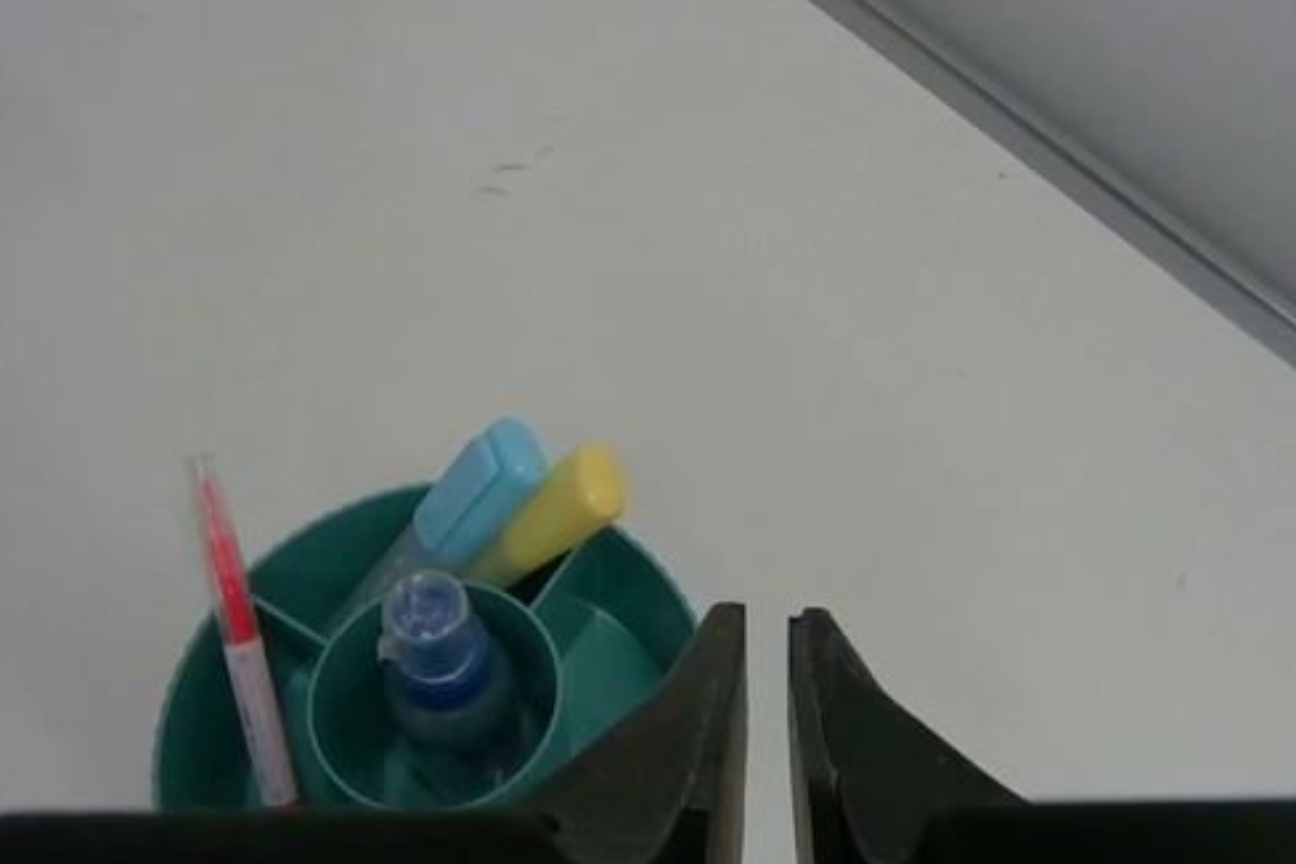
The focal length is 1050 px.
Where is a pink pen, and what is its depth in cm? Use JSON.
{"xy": [245, 650], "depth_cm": 27.8}
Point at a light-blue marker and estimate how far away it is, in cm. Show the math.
Location: (496, 467)
Endpoints: (414, 517), (470, 562)
Size in pixels = √((470 − 414)² + (562 − 517)²) = 72 px
Real size ≈ 2.0 cm
Depth = focal length × real size ÷ size in pixels = 1050 × 2.0 ÷ 72 = 29.2 cm
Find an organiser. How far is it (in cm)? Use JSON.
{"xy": [592, 632], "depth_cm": 36.5}
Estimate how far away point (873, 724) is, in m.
0.098
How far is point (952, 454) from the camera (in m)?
0.459
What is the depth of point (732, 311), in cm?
47.9
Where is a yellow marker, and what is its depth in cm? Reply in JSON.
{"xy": [581, 499], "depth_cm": 28.5}
